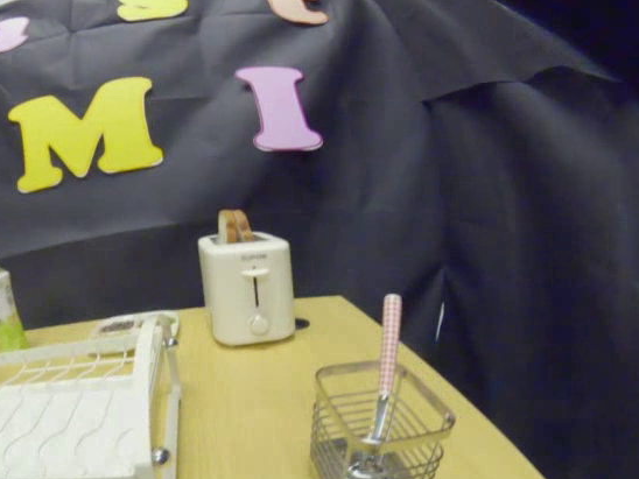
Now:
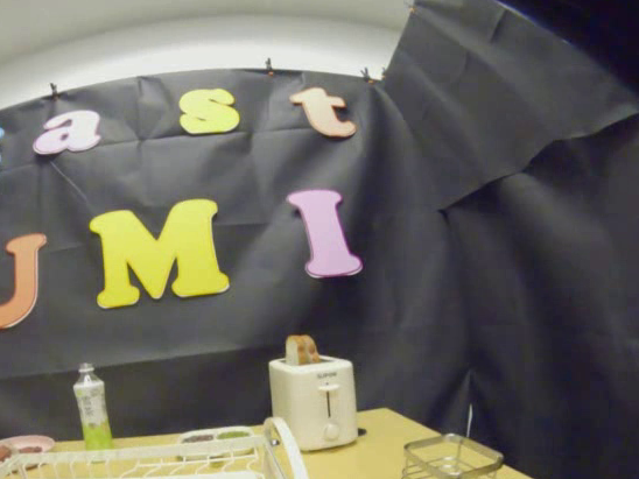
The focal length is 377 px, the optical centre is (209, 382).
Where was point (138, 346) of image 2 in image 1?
[61, 228]
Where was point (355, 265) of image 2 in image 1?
[314, 140]
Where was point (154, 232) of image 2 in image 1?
[78, 112]
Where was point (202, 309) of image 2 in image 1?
[132, 184]
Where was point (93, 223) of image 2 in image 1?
[13, 112]
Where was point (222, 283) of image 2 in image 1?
[154, 157]
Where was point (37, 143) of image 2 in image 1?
out of view
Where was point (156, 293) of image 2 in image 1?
[81, 171]
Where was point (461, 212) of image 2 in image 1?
[447, 106]
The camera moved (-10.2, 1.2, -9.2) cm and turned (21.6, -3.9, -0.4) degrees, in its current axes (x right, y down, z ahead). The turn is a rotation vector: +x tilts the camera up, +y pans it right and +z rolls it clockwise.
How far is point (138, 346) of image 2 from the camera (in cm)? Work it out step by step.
Match in image 1: (61, 228)
Lens distortion: too large to triangulate
Depth ≈ 96.5 cm
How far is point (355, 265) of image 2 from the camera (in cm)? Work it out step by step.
Match in image 1: (314, 140)
Lens distortion: too large to triangulate
Depth ≈ 94.3 cm
